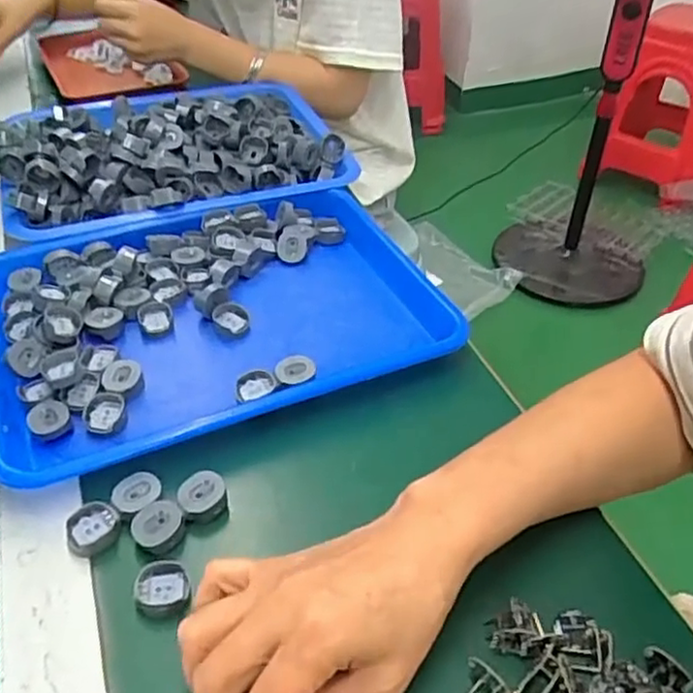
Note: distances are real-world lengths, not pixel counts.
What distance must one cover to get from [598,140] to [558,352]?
0.51m

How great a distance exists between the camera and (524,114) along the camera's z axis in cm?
250.5

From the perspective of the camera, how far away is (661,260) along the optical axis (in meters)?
1.74

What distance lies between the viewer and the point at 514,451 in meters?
0.37

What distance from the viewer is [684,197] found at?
6.090ft

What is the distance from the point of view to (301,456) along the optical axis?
436 mm

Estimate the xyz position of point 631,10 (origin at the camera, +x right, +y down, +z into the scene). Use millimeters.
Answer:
(562, -664, 1326)

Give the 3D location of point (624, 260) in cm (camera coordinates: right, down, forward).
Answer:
(72.2, -22.4, 176.2)

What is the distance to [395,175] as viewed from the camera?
98.8cm

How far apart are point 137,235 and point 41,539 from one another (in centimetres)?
27.9

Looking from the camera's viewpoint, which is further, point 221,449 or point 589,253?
point 589,253

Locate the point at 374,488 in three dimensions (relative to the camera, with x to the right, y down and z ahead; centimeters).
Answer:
(1.8, 9.1, 43.6)

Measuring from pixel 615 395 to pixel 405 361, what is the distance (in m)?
0.14

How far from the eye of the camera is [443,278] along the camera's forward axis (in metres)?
1.71

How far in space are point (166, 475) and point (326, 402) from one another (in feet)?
0.36

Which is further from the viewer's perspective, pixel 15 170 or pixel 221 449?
pixel 15 170

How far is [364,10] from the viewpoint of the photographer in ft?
2.52

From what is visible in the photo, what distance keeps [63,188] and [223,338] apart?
0.741 ft

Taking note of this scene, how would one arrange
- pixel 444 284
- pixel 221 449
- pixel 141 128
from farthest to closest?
pixel 444 284 → pixel 141 128 → pixel 221 449

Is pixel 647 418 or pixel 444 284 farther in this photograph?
pixel 444 284

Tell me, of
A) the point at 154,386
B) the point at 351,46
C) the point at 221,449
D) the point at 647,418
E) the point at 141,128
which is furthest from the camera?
the point at 351,46

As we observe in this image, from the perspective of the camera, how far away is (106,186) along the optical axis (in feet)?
1.95

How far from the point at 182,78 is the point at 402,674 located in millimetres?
773
